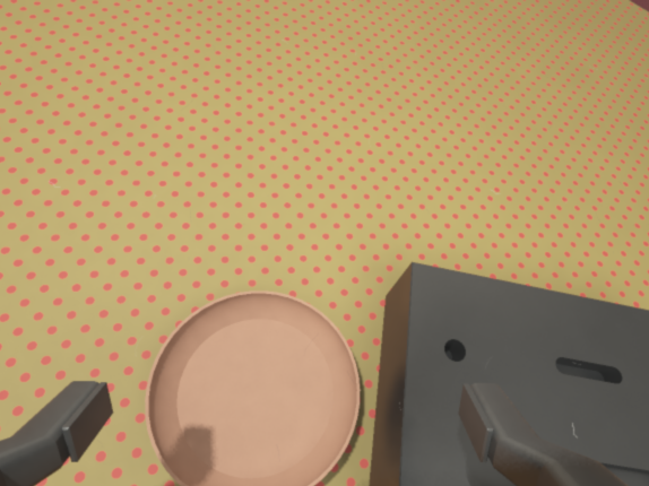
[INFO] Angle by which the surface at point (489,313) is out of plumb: 90°
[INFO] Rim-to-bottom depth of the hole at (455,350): 1.4cm
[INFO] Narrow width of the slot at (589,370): 0.8cm
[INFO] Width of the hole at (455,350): 1.0cm
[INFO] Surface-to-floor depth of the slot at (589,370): 1.0cm
